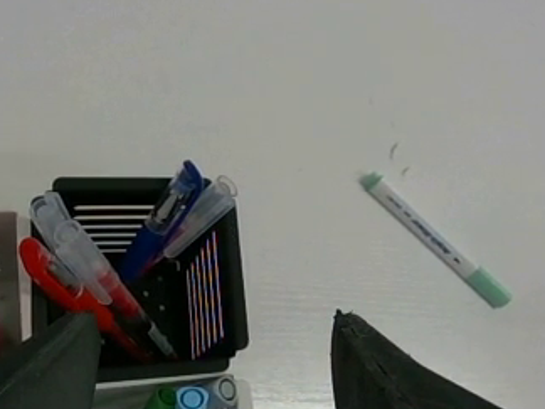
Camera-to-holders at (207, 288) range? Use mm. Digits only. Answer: 310
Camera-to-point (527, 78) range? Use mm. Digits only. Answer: 525
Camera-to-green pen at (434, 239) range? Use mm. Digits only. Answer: 437
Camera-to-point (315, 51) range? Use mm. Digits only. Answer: 471
